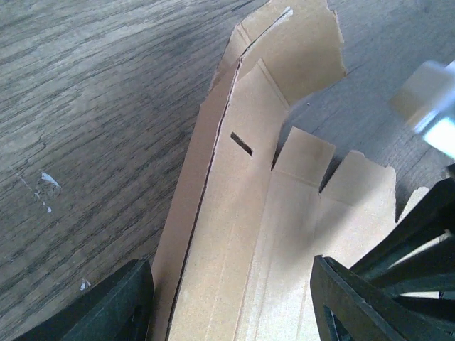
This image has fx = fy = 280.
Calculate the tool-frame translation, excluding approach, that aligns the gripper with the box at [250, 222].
right: 1.3 cm, down: 4.1 cm
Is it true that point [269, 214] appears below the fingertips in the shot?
no
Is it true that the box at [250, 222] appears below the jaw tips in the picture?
no
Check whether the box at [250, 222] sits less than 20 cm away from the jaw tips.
yes
